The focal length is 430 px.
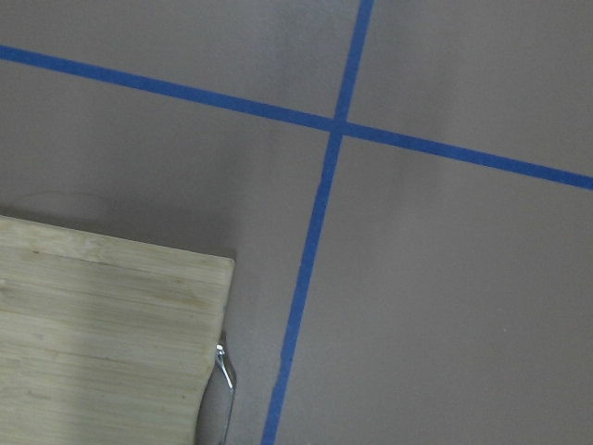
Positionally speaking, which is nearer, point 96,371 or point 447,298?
point 96,371

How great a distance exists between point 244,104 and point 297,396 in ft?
0.758

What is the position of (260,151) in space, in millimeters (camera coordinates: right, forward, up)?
(-28, 331, 54)

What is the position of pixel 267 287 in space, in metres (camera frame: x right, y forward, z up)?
(-0.024, 0.333, -0.052)

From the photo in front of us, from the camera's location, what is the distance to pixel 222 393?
0.331 m

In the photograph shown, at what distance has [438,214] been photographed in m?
0.341

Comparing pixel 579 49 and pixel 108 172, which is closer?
pixel 108 172

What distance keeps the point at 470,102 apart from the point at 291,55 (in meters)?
0.146

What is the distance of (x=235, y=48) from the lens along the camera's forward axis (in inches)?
12.93

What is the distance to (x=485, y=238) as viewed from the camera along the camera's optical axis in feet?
1.126

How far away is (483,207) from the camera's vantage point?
0.343 meters

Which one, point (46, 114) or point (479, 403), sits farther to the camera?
point (479, 403)

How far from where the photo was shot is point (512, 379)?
13.64 inches

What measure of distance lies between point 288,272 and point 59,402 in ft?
0.621

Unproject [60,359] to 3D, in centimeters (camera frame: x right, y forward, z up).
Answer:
(-17.0, 30.6, -9.9)

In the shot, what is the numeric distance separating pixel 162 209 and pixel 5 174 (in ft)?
0.389

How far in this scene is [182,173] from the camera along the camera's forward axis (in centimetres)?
32.7

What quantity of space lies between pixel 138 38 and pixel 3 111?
11.4 centimetres

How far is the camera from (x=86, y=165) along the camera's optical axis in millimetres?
323

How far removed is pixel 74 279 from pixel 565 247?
38.0cm

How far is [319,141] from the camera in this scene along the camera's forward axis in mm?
334
